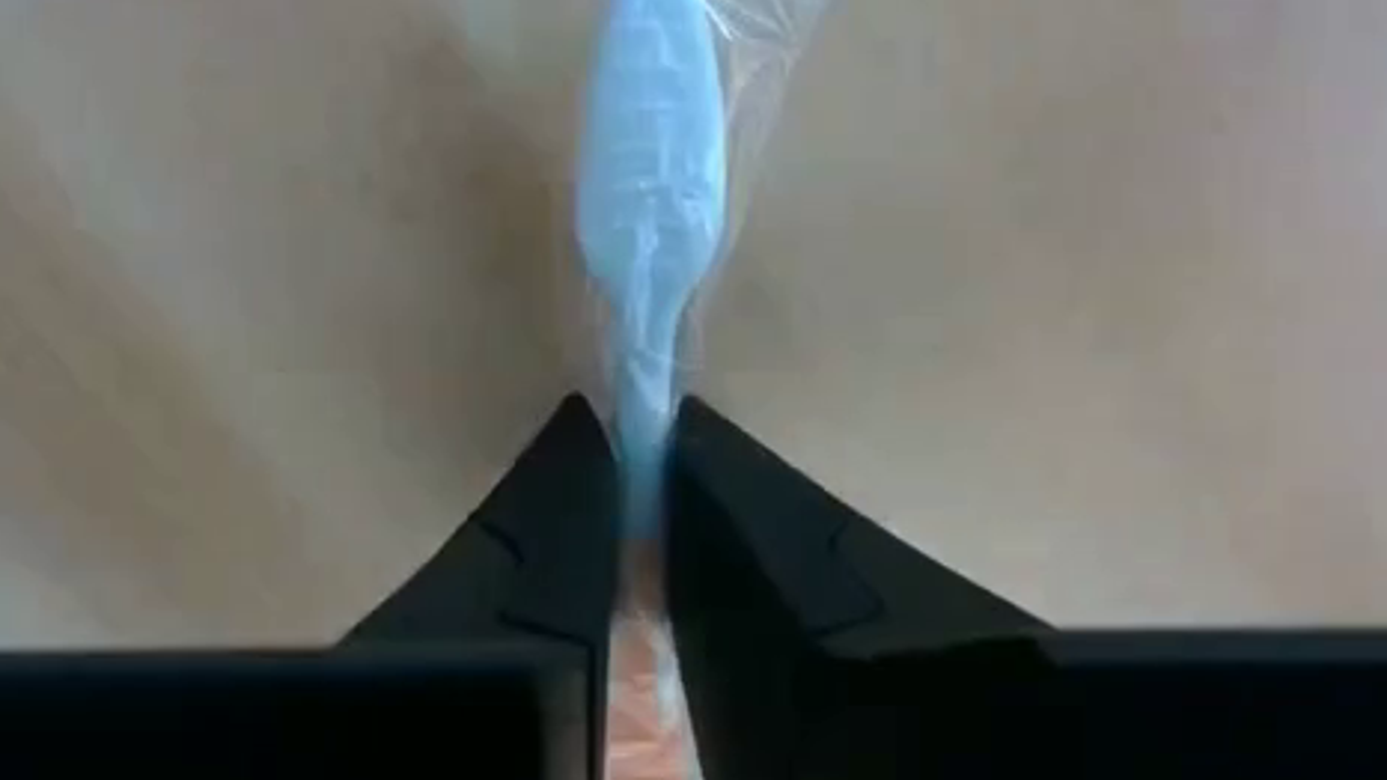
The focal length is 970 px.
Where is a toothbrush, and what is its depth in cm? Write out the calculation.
Pixel: (653, 159)
Opposite edges: (578, 244), (718, 244)
Span in the image = 718 - 578 = 140 px
Real span: about 1.4 cm
Distance = focal length * real span / span in the image = 970 * 1.4 / 140 = 9.7 cm
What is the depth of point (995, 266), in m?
0.109
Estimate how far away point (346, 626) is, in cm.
11.2
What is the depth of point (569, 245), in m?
0.104
